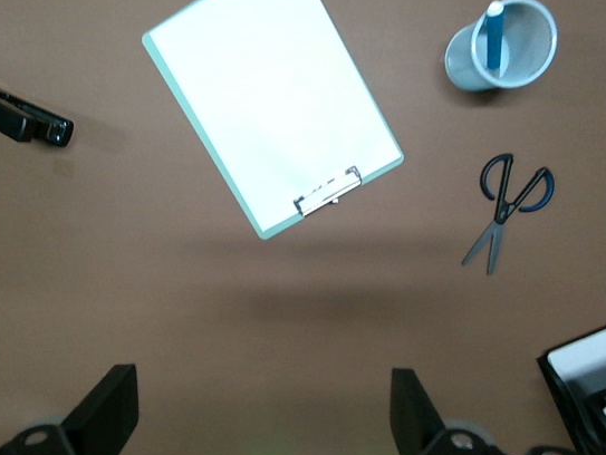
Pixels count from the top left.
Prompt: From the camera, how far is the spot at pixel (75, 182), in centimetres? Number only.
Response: 58.5

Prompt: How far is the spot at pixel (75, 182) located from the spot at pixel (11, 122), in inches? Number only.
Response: 4.6

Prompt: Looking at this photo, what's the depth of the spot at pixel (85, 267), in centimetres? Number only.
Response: 60.7

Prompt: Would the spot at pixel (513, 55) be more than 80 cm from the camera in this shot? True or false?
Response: false

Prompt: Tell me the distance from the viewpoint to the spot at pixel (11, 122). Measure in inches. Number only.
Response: 19.2

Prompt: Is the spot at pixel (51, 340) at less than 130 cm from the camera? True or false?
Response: true

